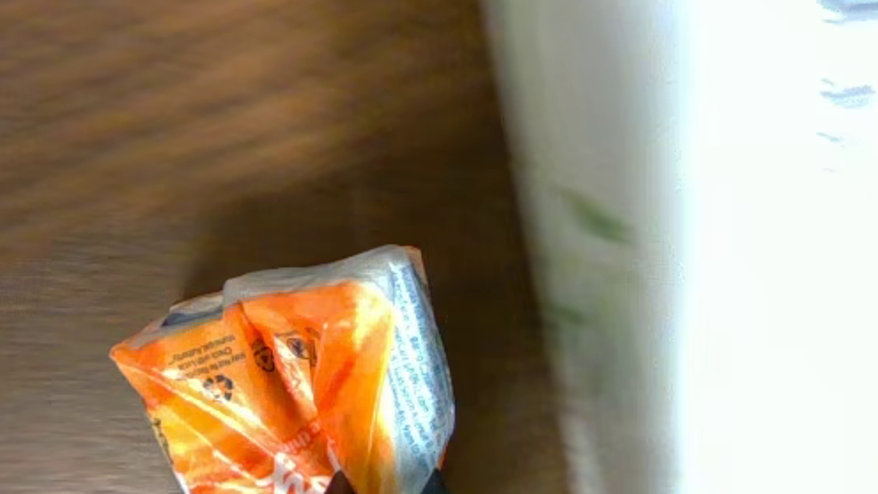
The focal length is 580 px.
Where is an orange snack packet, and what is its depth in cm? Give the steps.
Position in the image: (287, 372)
Endpoints: (178, 479), (452, 412)
Apparent span = sqrt((452 - 178)**2 + (479 - 412)**2) = 282 px
Actual span ~ 4.6 cm
Distance = focal length * actual span / apparent span = 580 * 4.6 / 282 = 9.5 cm
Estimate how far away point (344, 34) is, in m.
0.10
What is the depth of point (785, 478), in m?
0.12
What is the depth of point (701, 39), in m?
0.10
